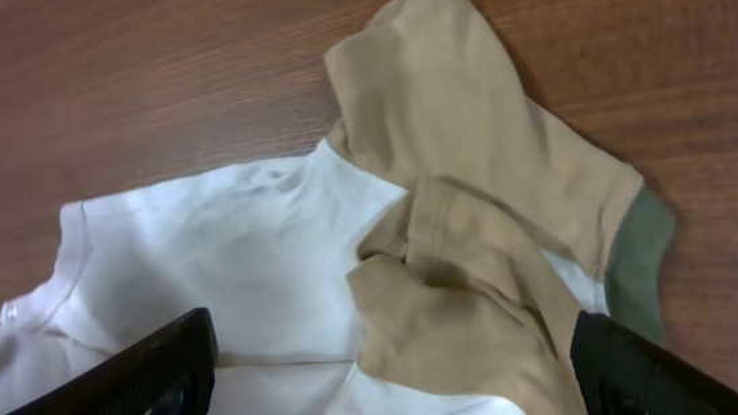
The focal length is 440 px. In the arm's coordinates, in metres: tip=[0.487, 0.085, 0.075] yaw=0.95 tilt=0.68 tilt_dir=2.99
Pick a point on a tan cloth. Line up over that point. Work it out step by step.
Tan cloth: at (469, 307)
Going straight down, the gripper lands at: (474, 296)
Offset right in the picture ≈ -0.002 m
Offset up in the picture ≈ -0.005 m
Picture right, in the arm's axes = (cos(yaw), sin(yaw)) = (cos(0.95), sin(0.95)) = (0.582, 0.813)
Picture up, in the arm's axes = (-sin(yaw), cos(yaw)) = (-0.813, 0.582)
Move = offset right * picture right + offset up * picture up = -0.002 * (0.582, 0.813) + (-0.005) * (-0.813, 0.582) = (0.003, -0.005) m
Target = tip + move = (0.487, 0.085) + (0.003, -0.005) = (0.490, 0.080) m
Distance to move = sqrt(0.003^2 + (-0.005)^2) = 0.006 m
Lined up already (within 0.02 m)? 0.006 < 0.02, so yes
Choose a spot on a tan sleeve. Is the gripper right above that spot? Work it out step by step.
Tan sleeve: at (442, 119)
Going straight down, the gripper lands at: (474, 296)
Offset right in the picture ≈ -0.014 m
Offset up in the picture ≈ 0.073 m
Picture right, in the arm's axes = (cos(yaw), sin(yaw)) = (cos(0.95), sin(0.95)) = (0.582, 0.813)
Picture up, in the arm's axes = (-sin(yaw), cos(yaw)) = (-0.813, 0.582)
Move = offset right * picture right + offset up * picture up = -0.014 * (0.582, 0.813) + 0.073 * (-0.813, 0.582) = (-0.067, 0.031) m
Target = tip + move = (0.487, 0.085) + (-0.067, 0.031) = (0.420, 0.116) m
Distance to move = sqrt((-0.067)^2 + 0.031^2) = 0.074 m
Lined up (within 0.02 m)? 0.074 >= 0.02, so no
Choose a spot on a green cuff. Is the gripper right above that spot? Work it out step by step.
Green cuff: at (644, 234)
Going straight down, the gripper lands at: (474, 296)
Offset right in the picture ≈ 0.060 m
Offset up in the picture ≈ 0.022 m
Picture right, in the arm's axes = (cos(yaw), sin(yaw)) = (cos(0.95), sin(0.95)) = (0.582, 0.813)
Picture up, in the arm's axes = (-sin(yaw), cos(yaw)) = (-0.813, 0.582)
Move = offset right * picture right + offset up * picture up = 0.060 * (0.582, 0.813) + 0.022 * (-0.813, 0.582) = (0.017, 0.062) m
Target = tip + move = (0.487, 0.085) + (0.017, 0.062) = (0.504, 0.147) m
Distance to move = sqrt(0.017^2 + 0.062^2) = 0.064 m
Lined up (within 0.02 m)? 0.064 >= 0.02, so no
